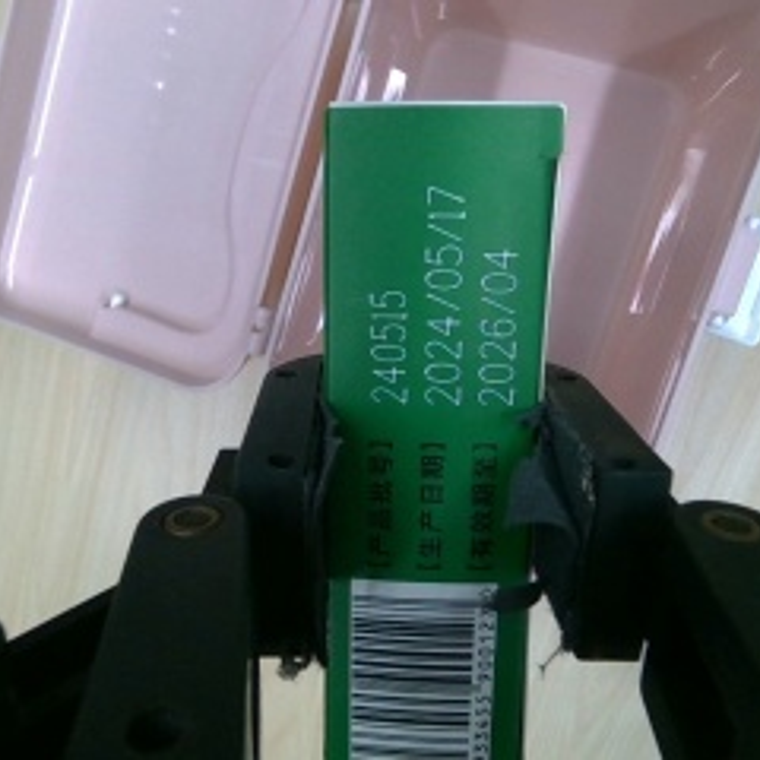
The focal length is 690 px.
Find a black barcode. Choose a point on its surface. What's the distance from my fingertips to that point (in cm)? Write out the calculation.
Where the fingertips would meet: pixel (418, 425), depth ≈ 11.4 cm
Black barcode: pixel (422, 625), depth ≈ 9.5 cm
Ahead = object depth - fingertip depth = 9.5 - 11.4 = -1.9 cm
Right of the fingertips ≈ -0.1 cm
Down from the fingertips ≈ 2.6 cm
Distance = √(ahead² + right² + down²) = √((-1.9)² + (-0.1)² + 2.6²) = 3.2 cm
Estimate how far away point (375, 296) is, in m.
0.090
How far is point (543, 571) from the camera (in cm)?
9.0
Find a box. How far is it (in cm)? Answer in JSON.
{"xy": [140, 248], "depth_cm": 32.4}
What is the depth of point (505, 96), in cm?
37.4
